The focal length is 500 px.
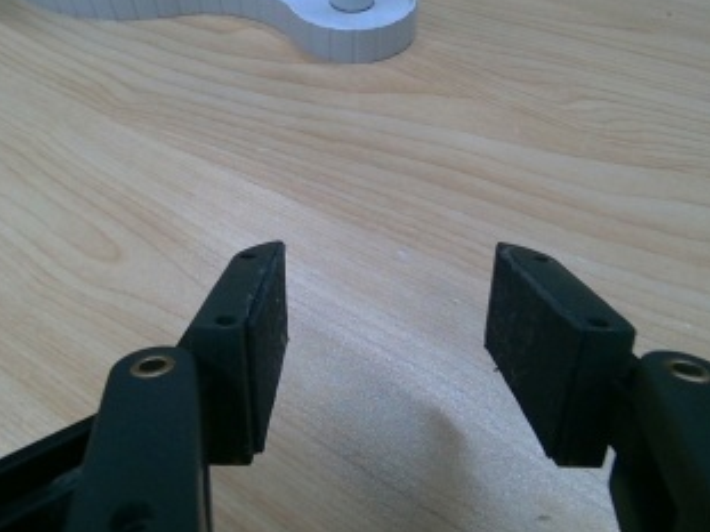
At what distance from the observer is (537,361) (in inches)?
3.36

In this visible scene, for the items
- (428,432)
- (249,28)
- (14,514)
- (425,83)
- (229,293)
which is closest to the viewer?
(14,514)

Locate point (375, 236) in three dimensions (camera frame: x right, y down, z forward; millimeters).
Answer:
(6, -9, 156)

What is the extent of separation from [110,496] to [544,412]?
66mm

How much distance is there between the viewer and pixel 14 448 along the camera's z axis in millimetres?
115

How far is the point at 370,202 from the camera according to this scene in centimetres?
16.5

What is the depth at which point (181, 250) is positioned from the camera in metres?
0.152

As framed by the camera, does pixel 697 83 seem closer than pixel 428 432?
No

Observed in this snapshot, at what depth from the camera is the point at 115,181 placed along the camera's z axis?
16.9 cm

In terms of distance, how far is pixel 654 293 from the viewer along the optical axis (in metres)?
0.145

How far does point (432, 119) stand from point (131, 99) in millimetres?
121

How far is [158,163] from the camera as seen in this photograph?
0.573 feet

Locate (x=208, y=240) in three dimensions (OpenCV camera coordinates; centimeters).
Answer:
(-4.6, -0.8, 15.4)

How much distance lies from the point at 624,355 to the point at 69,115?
0.204 meters

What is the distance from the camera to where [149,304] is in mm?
139

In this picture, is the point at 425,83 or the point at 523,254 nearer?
the point at 523,254

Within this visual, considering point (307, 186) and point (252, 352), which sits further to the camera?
point (307, 186)

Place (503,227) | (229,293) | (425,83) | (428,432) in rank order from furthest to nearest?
1. (425,83)
2. (503,227)
3. (428,432)
4. (229,293)

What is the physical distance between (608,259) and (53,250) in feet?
0.561

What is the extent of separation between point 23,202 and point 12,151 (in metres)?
0.029

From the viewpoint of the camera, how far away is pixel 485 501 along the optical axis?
11.1 centimetres

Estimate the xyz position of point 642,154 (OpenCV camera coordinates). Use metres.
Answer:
(0.105, -0.041, 0.182)

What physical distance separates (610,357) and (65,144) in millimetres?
189
